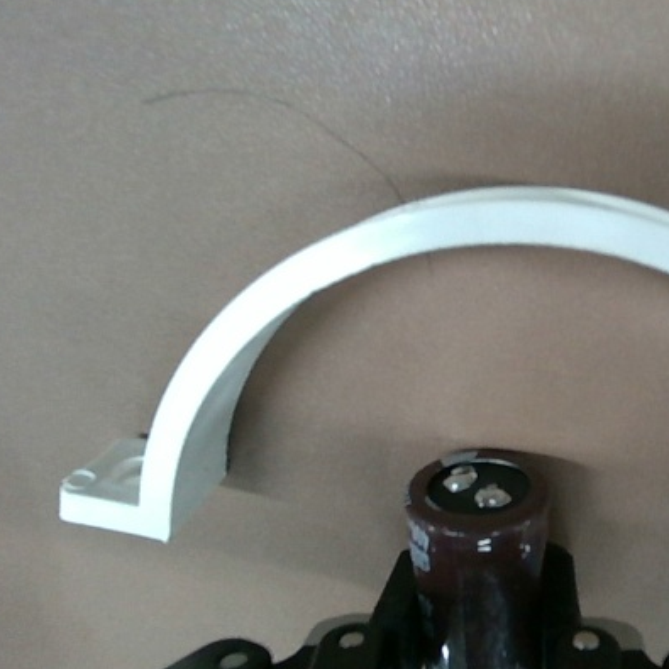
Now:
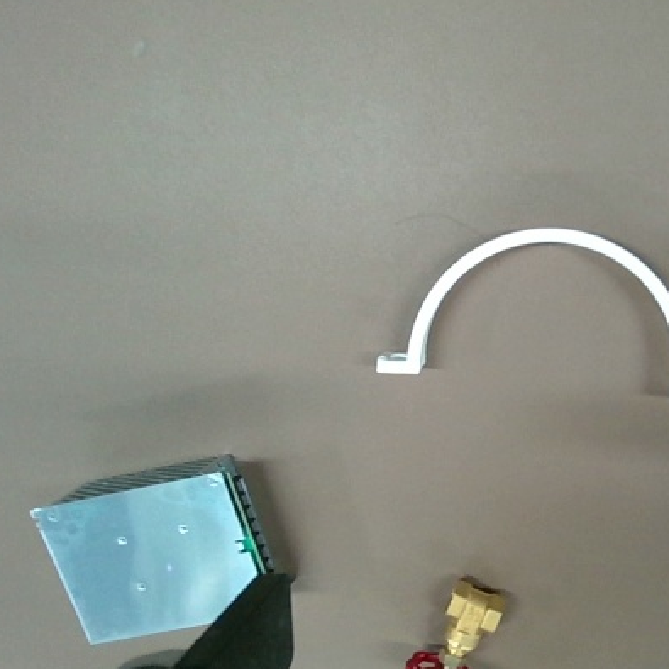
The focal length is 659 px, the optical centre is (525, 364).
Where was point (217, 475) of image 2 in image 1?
out of view
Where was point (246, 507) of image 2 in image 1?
out of view
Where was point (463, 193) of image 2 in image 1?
[344, 31]
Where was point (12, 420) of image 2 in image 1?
out of view
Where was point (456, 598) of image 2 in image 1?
out of view
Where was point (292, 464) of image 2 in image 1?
out of view
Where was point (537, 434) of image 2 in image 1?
hidden
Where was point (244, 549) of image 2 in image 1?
out of view
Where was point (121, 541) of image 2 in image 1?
out of view
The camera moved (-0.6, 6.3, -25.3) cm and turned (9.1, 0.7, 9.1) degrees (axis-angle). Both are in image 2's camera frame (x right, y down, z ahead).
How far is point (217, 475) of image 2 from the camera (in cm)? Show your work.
Same point in image 1: out of view, so can't triangulate
Estimated depth ≈ 39.1 cm
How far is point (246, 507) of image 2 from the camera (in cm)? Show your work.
Same point in image 1: out of view, so can't triangulate
Estimated depth ≈ 41.1 cm
